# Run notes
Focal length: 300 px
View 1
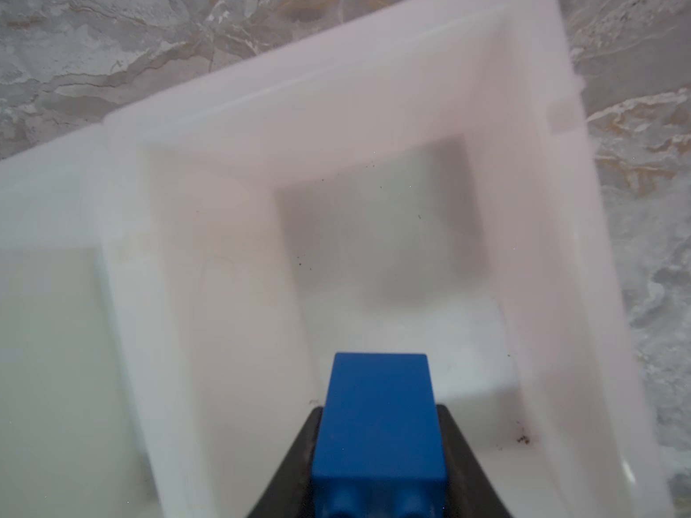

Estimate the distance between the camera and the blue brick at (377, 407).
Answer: About 8.1 cm
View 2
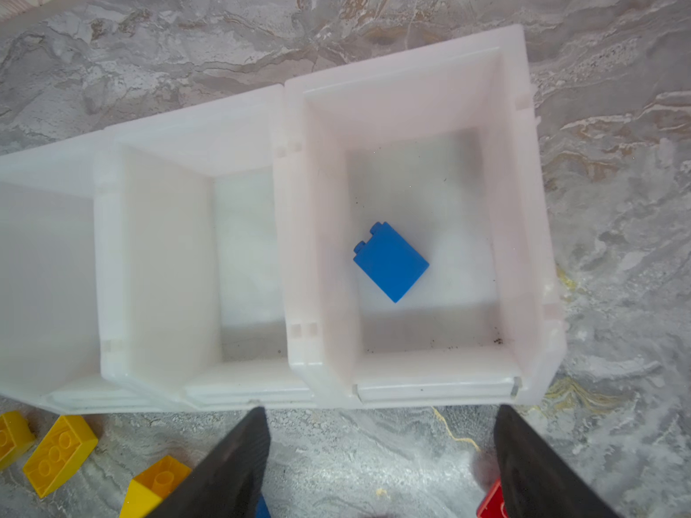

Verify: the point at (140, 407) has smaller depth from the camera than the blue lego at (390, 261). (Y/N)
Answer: N
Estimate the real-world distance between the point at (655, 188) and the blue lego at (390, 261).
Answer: About 17.6 cm
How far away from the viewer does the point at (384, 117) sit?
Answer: About 17.9 cm
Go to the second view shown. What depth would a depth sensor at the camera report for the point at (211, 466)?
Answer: About 7.4 cm
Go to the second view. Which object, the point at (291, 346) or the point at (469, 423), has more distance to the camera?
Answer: The point at (469, 423)
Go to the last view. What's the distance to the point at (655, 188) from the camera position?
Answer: About 16.9 cm
